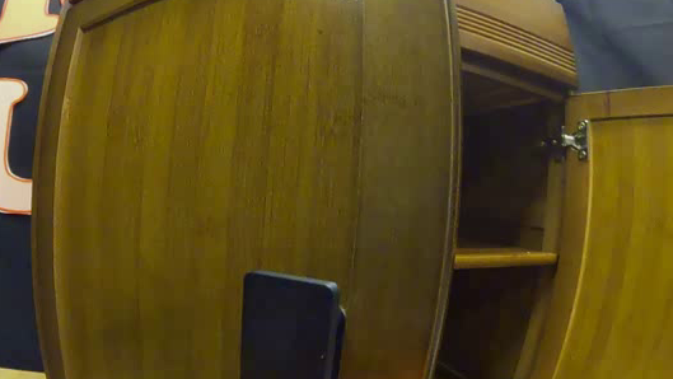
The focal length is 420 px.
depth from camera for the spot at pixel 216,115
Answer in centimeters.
roughly 17.9 centimeters
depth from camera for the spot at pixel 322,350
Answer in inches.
roughly 4.0 inches
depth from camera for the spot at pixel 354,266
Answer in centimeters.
roughly 14.6 centimeters
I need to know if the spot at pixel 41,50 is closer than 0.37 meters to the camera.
no
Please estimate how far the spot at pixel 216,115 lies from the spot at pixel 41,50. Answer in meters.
roughly 0.796 meters
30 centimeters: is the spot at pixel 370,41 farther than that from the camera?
no
